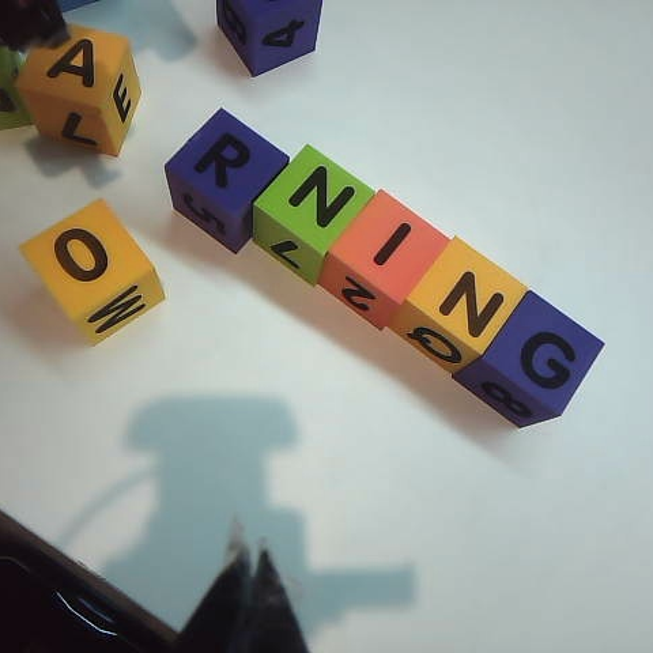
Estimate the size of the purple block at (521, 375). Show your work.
True span ≈ 6.9 cm
Edges: (496, 409), (567, 315)
Span in the image = √((567 - 496)² + (409 - 315)²) = 118 px
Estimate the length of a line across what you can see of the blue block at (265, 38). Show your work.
True span ≈ 5.8 cm
Edges: (229, 38), (316, 38)
Span in the image = 316 - 229 = 87 px
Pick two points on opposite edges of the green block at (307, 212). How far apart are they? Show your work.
True span ≈ 4.5 cm
Edges: (269, 186), (338, 234)
Span in the image = √((338 - 269)² + (234 - 186)²) = 84 px
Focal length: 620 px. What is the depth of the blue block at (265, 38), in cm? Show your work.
Depth = focal length · true span / span in the image = 620 · 5.8 / 87 = 41.3 cm
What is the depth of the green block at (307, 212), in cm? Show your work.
Depth = focal length · true span / span in the image = 620 · 4.5 / 84 = 33.2 cm
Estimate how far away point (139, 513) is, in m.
0.336
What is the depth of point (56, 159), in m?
0.388
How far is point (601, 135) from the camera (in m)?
0.440
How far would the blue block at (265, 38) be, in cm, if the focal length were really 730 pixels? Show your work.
Depth = focal length · true span / span in the image = 730 · 5.8 / 87 = 48.7 cm
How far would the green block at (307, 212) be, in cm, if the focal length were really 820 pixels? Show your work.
Depth = focal length · true span / span in the image = 820 · 4.5 / 84 = 43.9 cm
